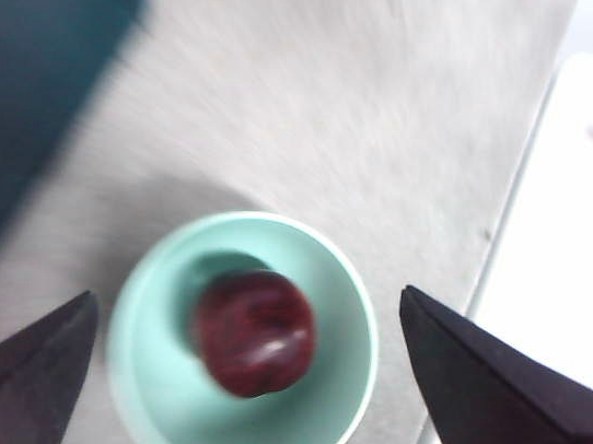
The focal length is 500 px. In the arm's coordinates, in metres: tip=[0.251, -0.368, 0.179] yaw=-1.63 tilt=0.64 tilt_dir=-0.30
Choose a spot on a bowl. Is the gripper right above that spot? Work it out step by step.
Bowl: at (142, 328)
Spot straight below the gripper: (211, 308)
Offset right in the image ≈ -0.032 m
Offset up in the image ≈ -0.009 m
Image right, in the arm's axes = (cos(yaw), sin(yaw)) = (cos(-1.63), sin(-1.63)) = (-0.059, -0.998)
Image up, in the arm's axes = (-sin(yaw), cos(yaw)) = (0.998, -0.059)
Move = offset right × image right + offset up × image up = -0.032 × (-0.059, -0.998) + (-0.009) × (0.998, -0.059) = (-0.007, 0.032) m
New position = tip + move = (0.251, -0.368) + (-0.007, 0.032) = (0.244, -0.336) m
Length of the move = √((-0.007)² + 0.032²) = 0.033 m
Lined up (within 0.02 m)? 0.033 ≥ 0.02, so no
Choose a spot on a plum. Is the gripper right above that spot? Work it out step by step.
Plum: at (256, 331)
Spot straight below the gripper: (211, 308)
Offset right in the image ≈ 0.020 m
Offset up in the image ≈ -0.010 m
Image right, in the arm's axes = (cos(yaw), sin(yaw)) = (cos(-1.63), sin(-1.63)) = (-0.059, -0.998)
Image up, in the arm's axes = (-sin(yaw), cos(yaw)) = (0.998, -0.059)
Move = offset right × image right + offset up × image up = 0.020 × (-0.059, -0.998) + (-0.010) × (0.998, -0.059) = (-0.011, -0.019) m
New position = tip + move = (0.251, -0.368) + (-0.011, -0.019) = (0.240, -0.387) m
Length of the move = √((-0.011)² + (-0.019)²) = 0.022 m
Lined up (within 0.02 m)? 0.022 ≥ 0.02, so no
